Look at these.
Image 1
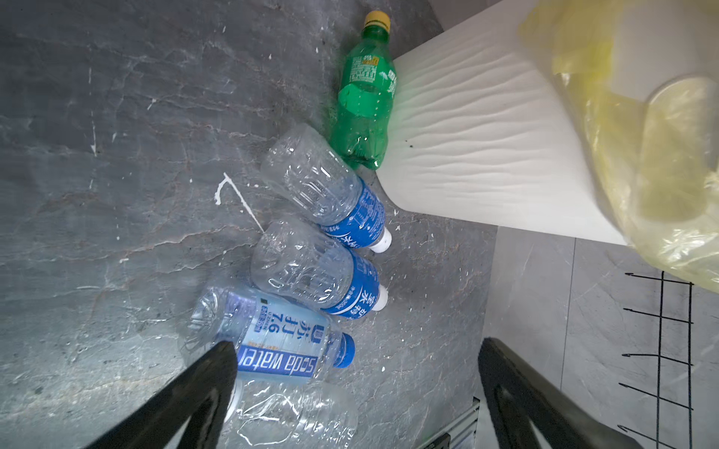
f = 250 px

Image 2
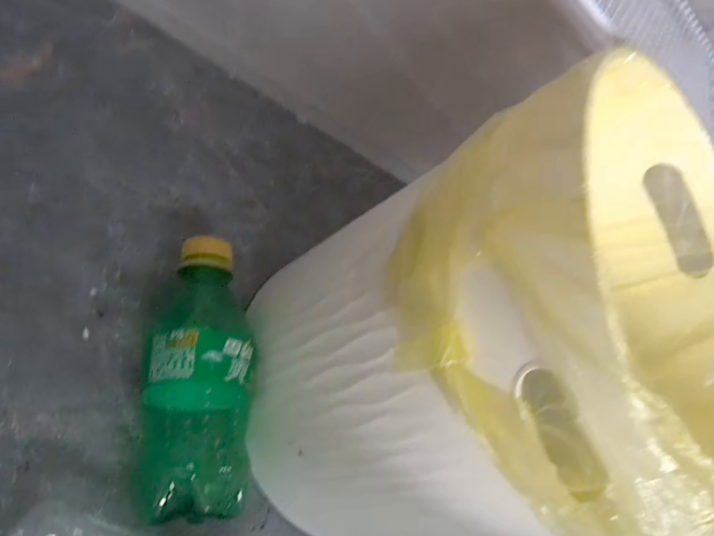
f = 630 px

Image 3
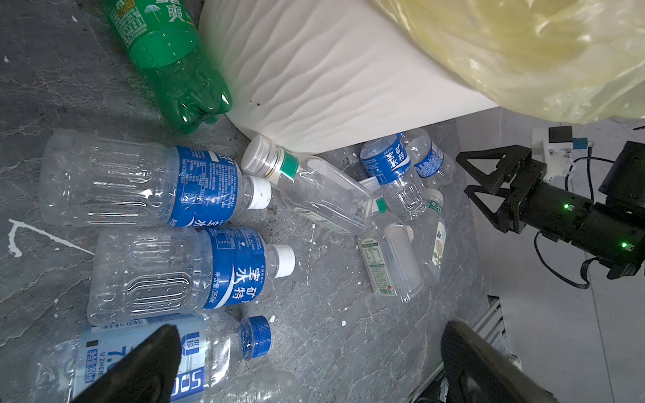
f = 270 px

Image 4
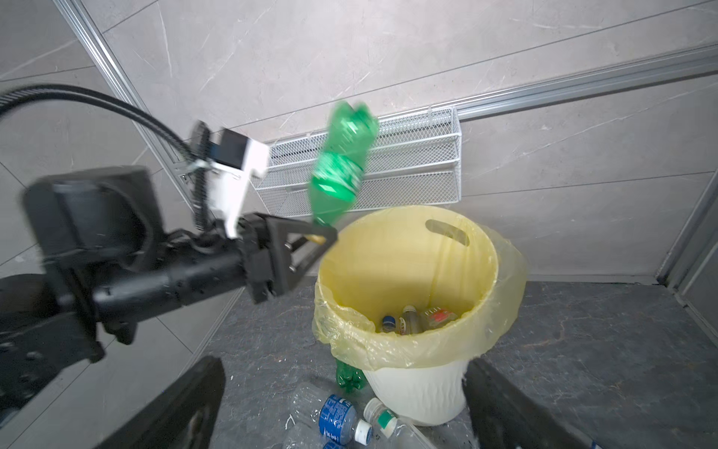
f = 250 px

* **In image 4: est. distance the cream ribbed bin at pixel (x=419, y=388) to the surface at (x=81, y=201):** 41.2 centimetres.
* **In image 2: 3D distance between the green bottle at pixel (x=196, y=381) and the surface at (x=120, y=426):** 6.0 centimetres.
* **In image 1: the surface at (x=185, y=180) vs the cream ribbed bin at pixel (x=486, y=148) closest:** The surface at (x=185, y=180).
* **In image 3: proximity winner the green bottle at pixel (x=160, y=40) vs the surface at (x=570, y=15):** The surface at (x=570, y=15).
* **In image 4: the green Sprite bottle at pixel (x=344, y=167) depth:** 25.8 centimetres.
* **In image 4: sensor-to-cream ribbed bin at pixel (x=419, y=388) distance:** 35.8 centimetres.
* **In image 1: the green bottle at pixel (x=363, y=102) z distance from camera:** 25.2 centimetres.
